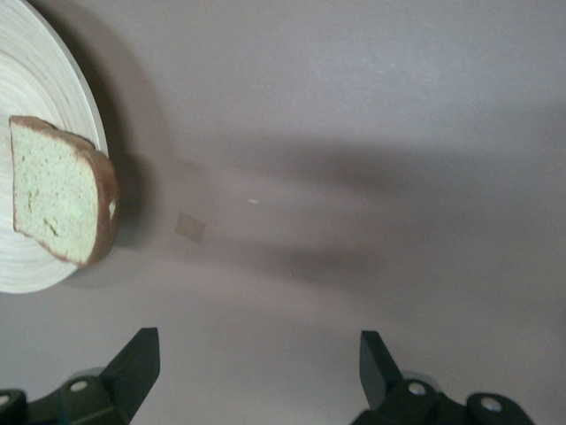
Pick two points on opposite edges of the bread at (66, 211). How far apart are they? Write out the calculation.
Physical size ≈ 11.3 cm
Opposite edges: (63, 131), (69, 262)
Size in pixels = √((69 − 63)² + (262 − 131)²) = 131 px
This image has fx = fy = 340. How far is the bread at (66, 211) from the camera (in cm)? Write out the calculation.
Depth = focal length × physical size / size in pixels = 340 × 11.3 / 131 = 29.3 cm
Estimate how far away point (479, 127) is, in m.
0.25
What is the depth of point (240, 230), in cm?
32.2
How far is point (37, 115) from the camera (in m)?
0.33
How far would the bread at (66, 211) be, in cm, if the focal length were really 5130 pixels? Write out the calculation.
Depth = focal length × physical size / size in pixels = 5130 × 11.3 / 131 = 442.5 cm
